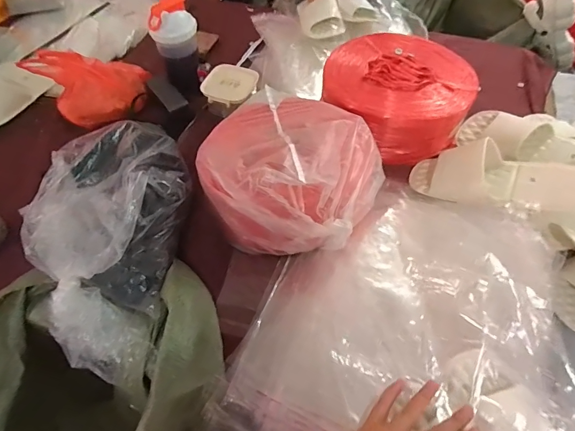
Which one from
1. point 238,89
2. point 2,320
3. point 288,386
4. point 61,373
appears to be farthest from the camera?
point 61,373

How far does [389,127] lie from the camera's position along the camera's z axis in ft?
2.38

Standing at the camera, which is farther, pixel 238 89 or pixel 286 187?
pixel 238 89

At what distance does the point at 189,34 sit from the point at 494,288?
28.24 inches

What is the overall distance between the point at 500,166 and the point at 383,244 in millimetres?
244

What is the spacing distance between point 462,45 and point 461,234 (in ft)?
1.91

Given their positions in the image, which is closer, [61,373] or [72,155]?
[72,155]

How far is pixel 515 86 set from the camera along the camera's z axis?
0.86 m

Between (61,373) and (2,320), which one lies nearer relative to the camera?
(2,320)

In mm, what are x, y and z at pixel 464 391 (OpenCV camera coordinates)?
(193, 194, 418)

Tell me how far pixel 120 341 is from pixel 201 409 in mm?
149

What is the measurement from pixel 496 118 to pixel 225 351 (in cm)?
64.5

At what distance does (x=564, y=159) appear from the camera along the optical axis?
0.68 metres

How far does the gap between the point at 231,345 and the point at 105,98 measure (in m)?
0.58

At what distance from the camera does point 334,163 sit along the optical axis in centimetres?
52.4

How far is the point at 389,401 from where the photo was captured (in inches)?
15.53

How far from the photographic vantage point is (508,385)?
16.45 inches

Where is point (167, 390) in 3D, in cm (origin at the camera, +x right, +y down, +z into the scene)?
(-17.0, 24.6, 51.6)

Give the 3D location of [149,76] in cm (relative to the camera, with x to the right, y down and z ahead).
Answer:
(-30.9, -30.9, 81.8)

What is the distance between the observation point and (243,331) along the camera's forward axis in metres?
0.56

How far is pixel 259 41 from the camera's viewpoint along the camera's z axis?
3.028 ft

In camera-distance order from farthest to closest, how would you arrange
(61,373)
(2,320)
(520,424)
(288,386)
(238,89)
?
(61,373) > (238,89) > (2,320) > (288,386) > (520,424)

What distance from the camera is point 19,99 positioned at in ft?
2.92
